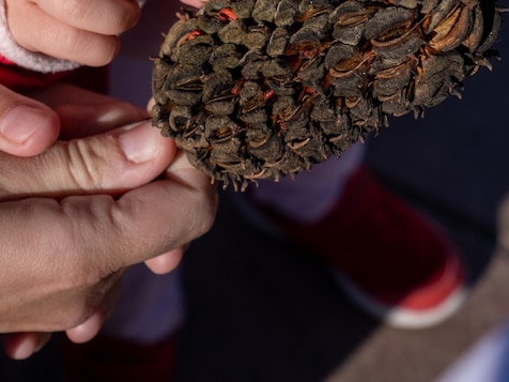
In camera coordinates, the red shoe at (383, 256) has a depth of 70.9 cm.
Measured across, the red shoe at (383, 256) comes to 6.8 cm.
